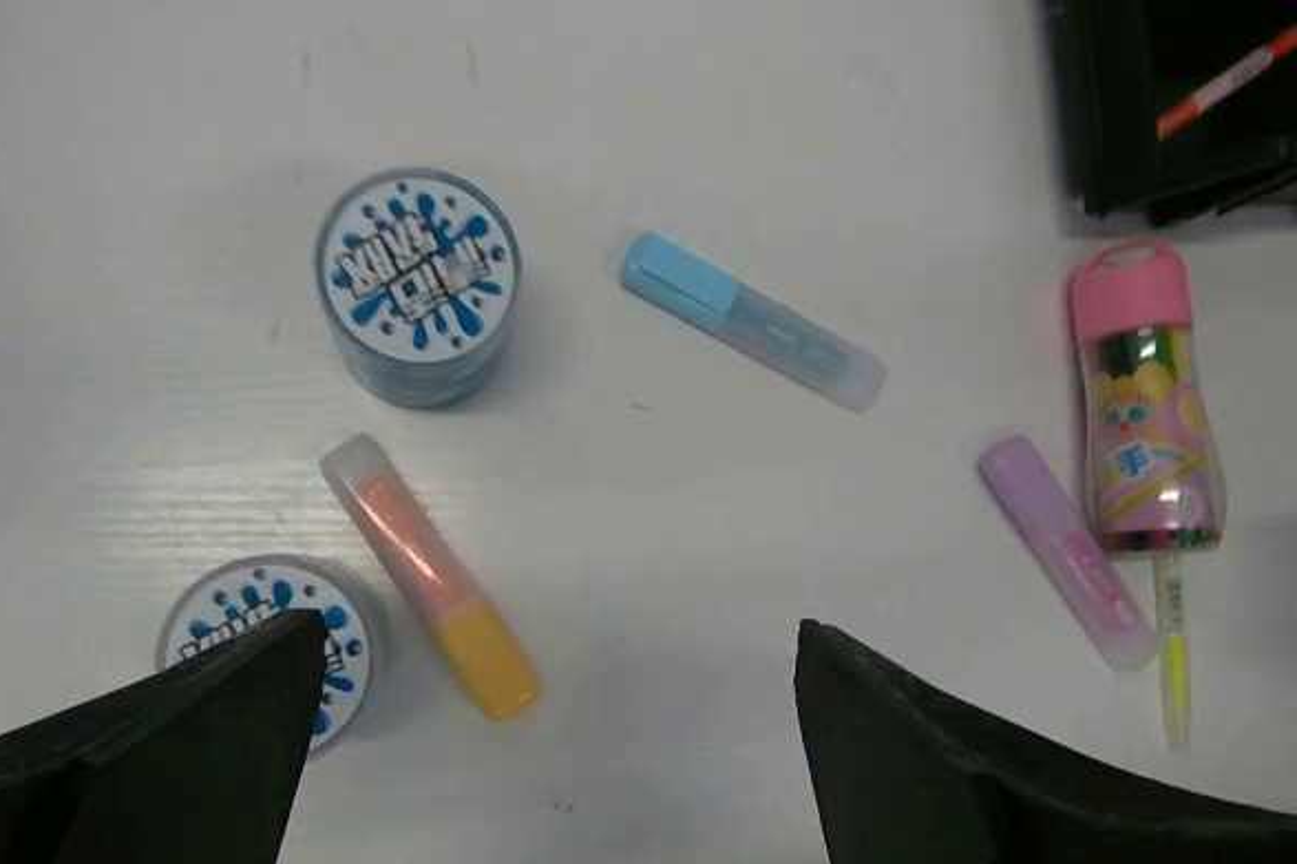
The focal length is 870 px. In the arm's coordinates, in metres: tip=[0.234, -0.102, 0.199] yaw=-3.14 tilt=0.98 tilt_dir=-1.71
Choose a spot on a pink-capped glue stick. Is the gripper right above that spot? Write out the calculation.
Pink-capped glue stick: pixel (1015, 469)
Where the gripper would land: (474, 620)
Gap right in the picture ≈ 0.222 m
Gap up in the picture ≈ 0.065 m
Picture right, in the arm's axes = (cos(yaw), sin(yaw)) = (cos(-3.14), sin(-3.14)) = (-1.000, -0.002)
Picture up, in the arm's axes = (-sin(yaw), cos(yaw)) = (0.002, -1.000)
Move = gap right * picture right + gap up * picture up = 0.222 * (-1.000, -0.002) + 0.065 * (0.002, -1.000) = (-0.222, -0.065) m
New position = tip + move = (0.234, -0.102) + (-0.222, -0.065) = (0.012, -0.167) m
Distance to move = sqrt((-0.222)^2 + (-0.065)^2) = 0.231 m
Lined up (within 0.02 m)? 0.231 >= 0.02, so no
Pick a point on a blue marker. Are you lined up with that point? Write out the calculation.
Blue marker: pixel (661, 270)
Where the gripper would land: (474, 620)
Gap right in the picture ≈ 0.068 m
Gap up in the picture ≈ 0.136 m
Picture right, in the arm's axes = (cos(yaw), sin(yaw)) = (cos(-3.14), sin(-3.14)) = (-1.000, -0.002)
Picture up, in the arm's axes = (-sin(yaw), cos(yaw)) = (0.002, -1.000)
Move = gap right * picture right + gap up * picture up = 0.068 * (-1.000, -0.002) + 0.136 * (0.002, -1.000) = (-0.068, -0.136) m
New position = tip + move = (0.234, -0.102) + (-0.068, -0.136) = (0.166, -0.238) m
Distance to move = sqrt((-0.068)^2 + (-0.136)^2) = 0.152 m
Lined up (within 0.02 m)? 0.152 >= 0.02, so no
